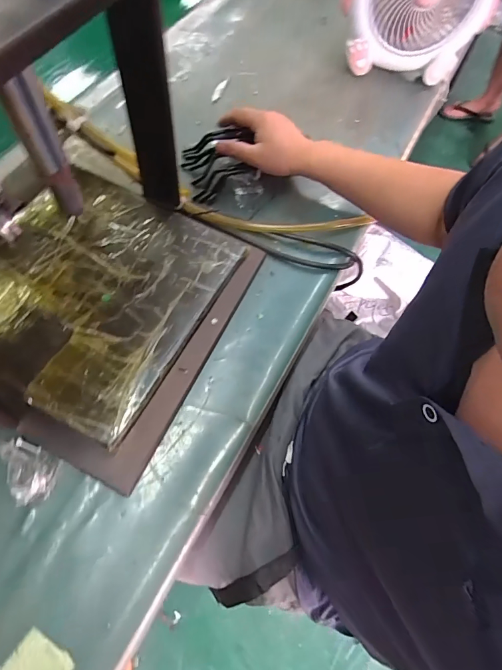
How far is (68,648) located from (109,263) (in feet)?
1.29

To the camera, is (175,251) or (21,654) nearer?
(21,654)

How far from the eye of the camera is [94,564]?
1.267ft

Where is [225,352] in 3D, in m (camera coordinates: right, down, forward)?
(-0.033, 0.020, 0.478)

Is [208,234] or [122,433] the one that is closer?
[122,433]

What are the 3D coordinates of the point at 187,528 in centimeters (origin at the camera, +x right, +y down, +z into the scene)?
(-6.6, 19.8, 40.2)

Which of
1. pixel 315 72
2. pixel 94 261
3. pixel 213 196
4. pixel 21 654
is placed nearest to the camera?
pixel 21 654

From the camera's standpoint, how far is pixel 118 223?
0.50 meters

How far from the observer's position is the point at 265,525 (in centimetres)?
46.7

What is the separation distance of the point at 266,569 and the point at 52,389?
323 millimetres

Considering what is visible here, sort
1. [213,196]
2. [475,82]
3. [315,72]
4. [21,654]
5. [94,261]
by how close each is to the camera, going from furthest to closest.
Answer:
1. [475,82]
2. [315,72]
3. [213,196]
4. [94,261]
5. [21,654]

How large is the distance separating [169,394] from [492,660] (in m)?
0.34

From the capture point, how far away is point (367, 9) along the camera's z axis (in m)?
0.62

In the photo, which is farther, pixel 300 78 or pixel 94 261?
pixel 300 78

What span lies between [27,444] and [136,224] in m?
0.30

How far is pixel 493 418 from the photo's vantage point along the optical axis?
0.679ft

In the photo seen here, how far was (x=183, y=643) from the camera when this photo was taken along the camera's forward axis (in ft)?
3.16

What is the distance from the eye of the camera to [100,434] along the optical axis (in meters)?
0.40

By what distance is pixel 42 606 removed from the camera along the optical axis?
1.208ft

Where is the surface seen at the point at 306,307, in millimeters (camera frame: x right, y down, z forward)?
(76, -40, 526)

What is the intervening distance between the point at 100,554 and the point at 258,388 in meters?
0.24

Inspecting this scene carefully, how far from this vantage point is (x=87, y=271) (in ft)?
1.54

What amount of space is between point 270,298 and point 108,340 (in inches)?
8.50
